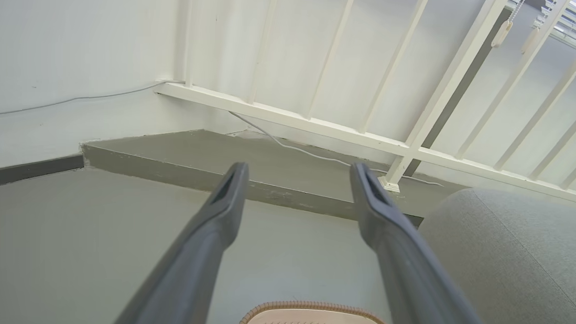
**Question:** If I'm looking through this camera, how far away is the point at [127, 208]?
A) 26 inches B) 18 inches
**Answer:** A

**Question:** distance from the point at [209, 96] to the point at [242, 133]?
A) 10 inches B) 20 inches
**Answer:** A

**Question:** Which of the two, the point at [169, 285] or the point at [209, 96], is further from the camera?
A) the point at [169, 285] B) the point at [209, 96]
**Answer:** B

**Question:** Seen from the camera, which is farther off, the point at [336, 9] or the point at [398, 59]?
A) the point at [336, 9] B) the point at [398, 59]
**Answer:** A

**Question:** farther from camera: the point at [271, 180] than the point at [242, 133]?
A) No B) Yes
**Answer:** A

